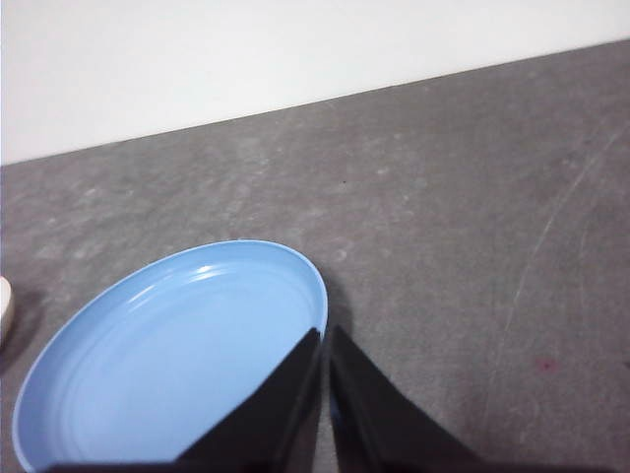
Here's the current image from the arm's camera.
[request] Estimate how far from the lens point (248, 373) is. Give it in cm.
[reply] Roughly 27.3 centimetres.
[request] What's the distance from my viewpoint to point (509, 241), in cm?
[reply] Roughly 32.2 centimetres.
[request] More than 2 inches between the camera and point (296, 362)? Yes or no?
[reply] Yes.
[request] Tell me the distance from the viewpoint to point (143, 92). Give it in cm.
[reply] Roughly 74.1 centimetres.
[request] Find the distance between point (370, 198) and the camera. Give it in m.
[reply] Roughly 0.422 metres.
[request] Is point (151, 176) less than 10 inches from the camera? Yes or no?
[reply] No.
